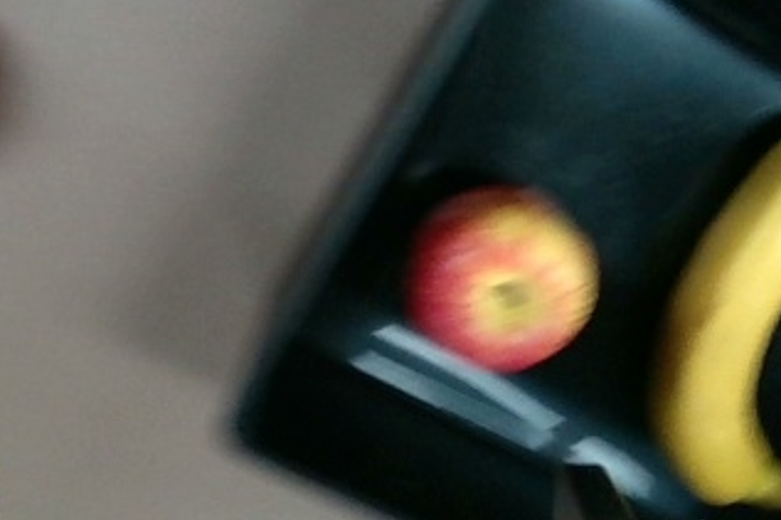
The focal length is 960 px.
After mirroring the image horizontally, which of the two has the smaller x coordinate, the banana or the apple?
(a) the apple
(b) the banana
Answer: b
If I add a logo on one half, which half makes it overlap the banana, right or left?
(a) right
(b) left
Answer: a
